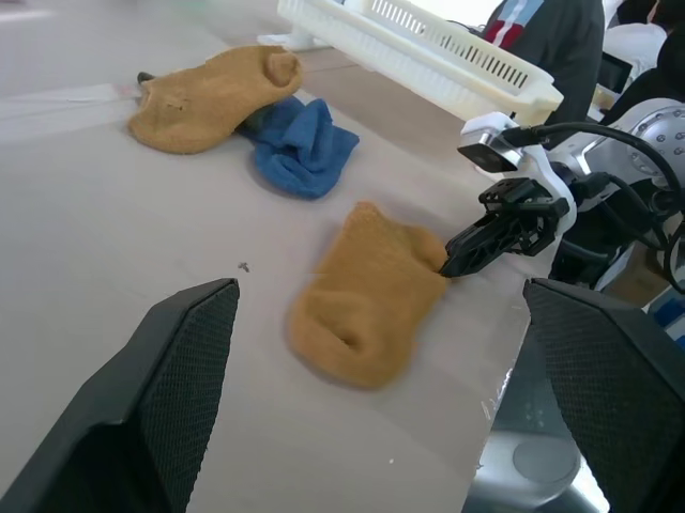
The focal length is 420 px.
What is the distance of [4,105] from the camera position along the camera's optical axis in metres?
0.303

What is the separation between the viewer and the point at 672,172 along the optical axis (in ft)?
1.032

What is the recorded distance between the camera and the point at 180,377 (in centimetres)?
6.9

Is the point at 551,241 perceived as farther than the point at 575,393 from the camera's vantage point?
Yes

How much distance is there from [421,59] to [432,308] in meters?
0.287

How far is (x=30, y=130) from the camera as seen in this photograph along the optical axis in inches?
11.52

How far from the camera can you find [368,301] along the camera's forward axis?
26.9 cm

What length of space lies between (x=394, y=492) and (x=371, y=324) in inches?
3.67

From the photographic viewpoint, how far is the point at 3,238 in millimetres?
221

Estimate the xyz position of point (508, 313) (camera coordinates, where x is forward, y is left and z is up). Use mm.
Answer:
(328, -130, -42)

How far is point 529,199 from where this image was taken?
318mm

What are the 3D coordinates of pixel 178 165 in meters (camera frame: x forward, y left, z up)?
(0.321, 0.126, 0.074)

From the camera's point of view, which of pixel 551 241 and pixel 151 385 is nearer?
pixel 151 385

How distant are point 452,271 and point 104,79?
0.351 metres

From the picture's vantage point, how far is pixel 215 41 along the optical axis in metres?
0.534

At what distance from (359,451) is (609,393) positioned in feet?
0.516

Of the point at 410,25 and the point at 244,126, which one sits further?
the point at 410,25

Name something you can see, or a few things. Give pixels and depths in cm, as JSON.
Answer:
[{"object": "held sock", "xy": [368, 293], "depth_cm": 27.4}]
